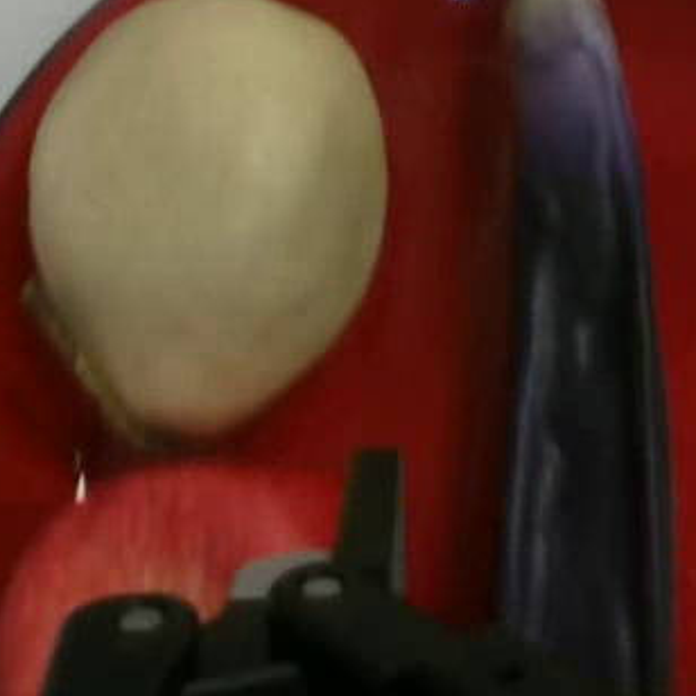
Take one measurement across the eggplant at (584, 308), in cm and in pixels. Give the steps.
Real span ≈ 2.8 cm
Endpoints: (518, 308), (654, 308)
Span in pixels = 654 − 518 = 136 px
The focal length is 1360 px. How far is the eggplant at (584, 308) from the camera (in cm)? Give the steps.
Depth = focal length × real span ÷ span in pixels = 1360 × 2.8 ÷ 136 = 28.0 cm
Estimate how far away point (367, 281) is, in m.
0.310
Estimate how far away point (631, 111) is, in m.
0.320
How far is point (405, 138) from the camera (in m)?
0.325
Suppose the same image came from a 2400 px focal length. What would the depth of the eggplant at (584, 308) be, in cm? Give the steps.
Depth = focal length × real span ÷ span in pixels = 2400 × 2.8 ÷ 136 = 49.4 cm
